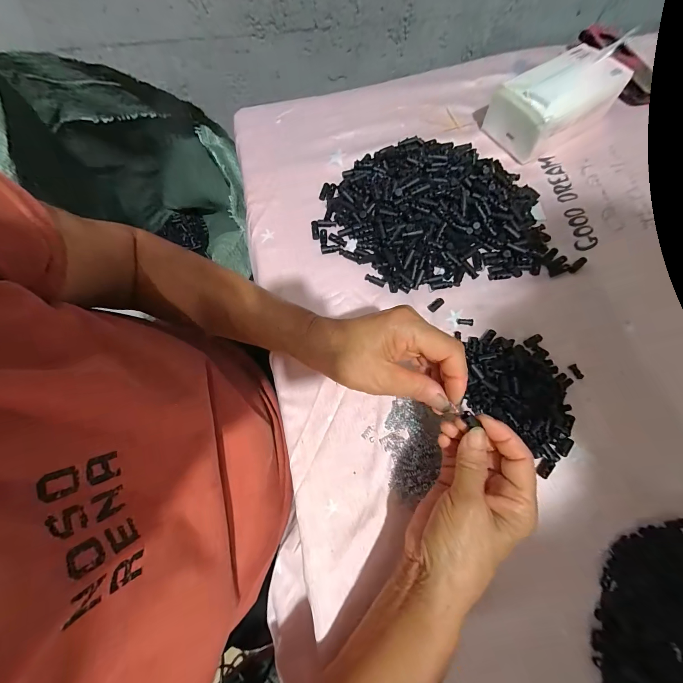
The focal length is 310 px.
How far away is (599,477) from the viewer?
30.8 centimetres

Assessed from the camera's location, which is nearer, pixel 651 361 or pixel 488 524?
pixel 488 524

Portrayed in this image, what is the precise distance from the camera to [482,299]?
0.377 metres

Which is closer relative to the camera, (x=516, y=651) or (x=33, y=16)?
(x=516, y=651)

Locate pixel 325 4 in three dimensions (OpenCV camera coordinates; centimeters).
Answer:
(-3.1, -65.2, 60.6)

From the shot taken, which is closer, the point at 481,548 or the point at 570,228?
the point at 481,548

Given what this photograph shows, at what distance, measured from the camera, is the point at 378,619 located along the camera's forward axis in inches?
9.25

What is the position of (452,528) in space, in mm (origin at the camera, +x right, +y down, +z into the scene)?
(76, 128, 215)

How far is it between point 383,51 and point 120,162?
1.961ft

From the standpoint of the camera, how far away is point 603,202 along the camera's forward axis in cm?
42.1

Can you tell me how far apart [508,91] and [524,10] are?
1.613ft

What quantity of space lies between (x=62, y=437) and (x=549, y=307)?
45.3 cm

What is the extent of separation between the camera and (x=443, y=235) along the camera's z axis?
1.256ft

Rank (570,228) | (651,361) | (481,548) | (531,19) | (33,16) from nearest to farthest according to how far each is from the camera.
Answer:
(481,548) → (651,361) → (570,228) → (33,16) → (531,19)

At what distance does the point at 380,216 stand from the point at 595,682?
0.481 metres

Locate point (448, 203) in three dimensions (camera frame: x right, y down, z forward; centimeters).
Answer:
(13.0, -16.8, 38.2)

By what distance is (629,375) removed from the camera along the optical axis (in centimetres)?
34.0

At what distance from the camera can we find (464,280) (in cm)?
38.4

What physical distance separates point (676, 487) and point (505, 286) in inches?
10.05

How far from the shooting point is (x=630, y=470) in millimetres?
309

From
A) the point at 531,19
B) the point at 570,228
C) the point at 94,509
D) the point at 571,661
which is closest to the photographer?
the point at 94,509

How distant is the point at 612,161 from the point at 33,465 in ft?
2.249

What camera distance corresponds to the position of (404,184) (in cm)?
38.9
